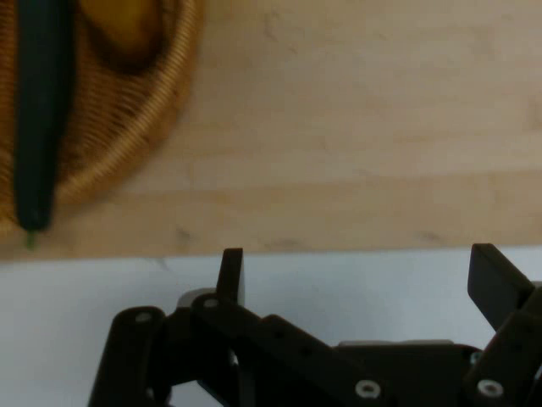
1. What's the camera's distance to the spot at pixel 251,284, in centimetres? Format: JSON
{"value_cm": 34}
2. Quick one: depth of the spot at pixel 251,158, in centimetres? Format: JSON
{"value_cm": 36}
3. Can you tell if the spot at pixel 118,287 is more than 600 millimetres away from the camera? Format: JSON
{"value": false}
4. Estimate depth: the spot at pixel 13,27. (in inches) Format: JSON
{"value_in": 16}
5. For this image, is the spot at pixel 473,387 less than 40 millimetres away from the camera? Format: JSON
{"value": false}
